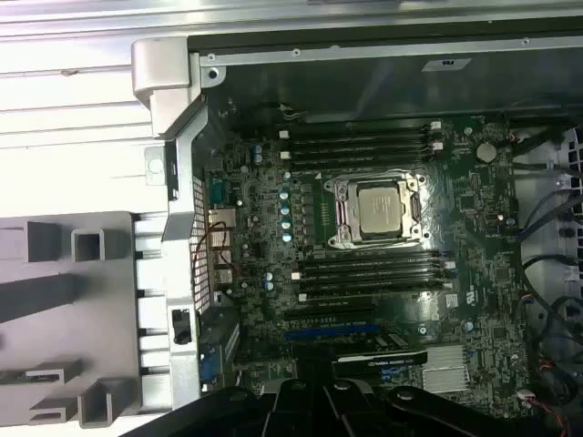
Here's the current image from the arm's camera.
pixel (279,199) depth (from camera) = 35.9 cm.
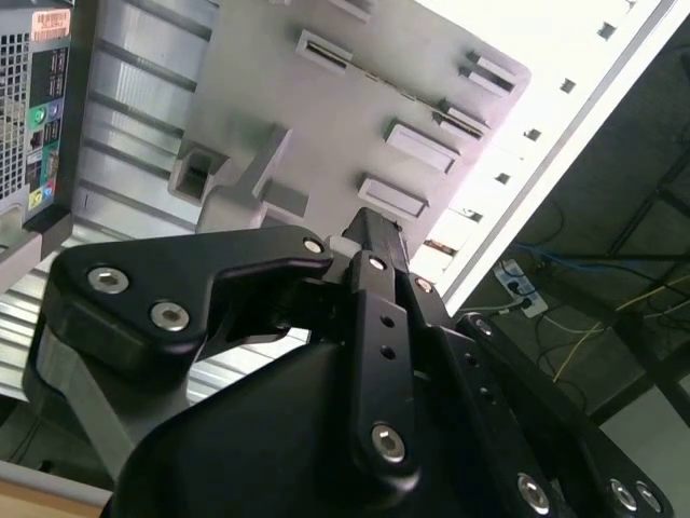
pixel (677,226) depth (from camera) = 123.6 cm.
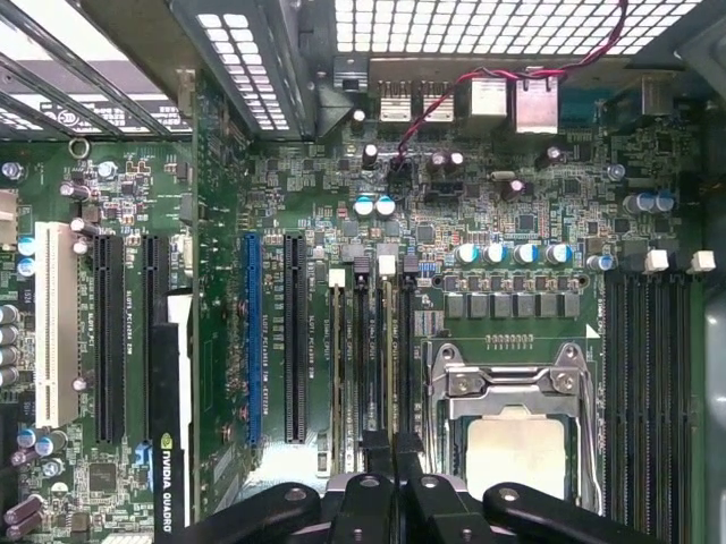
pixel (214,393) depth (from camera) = 14.4 cm.
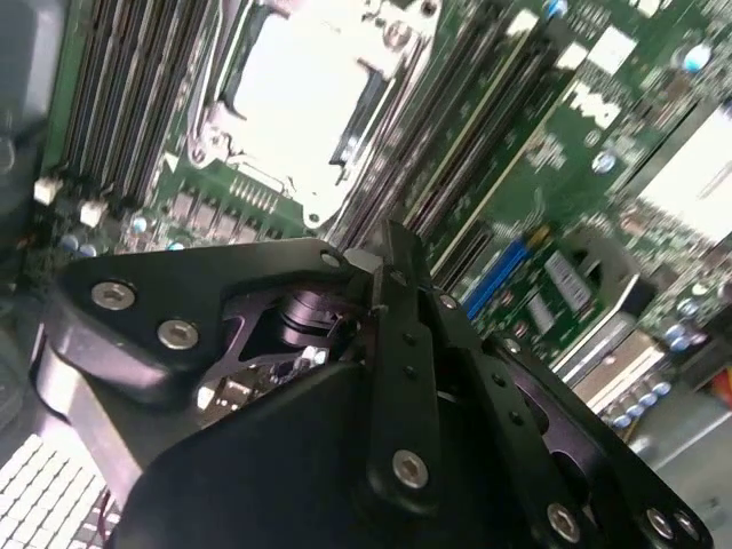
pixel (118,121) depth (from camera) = 18.9 cm.
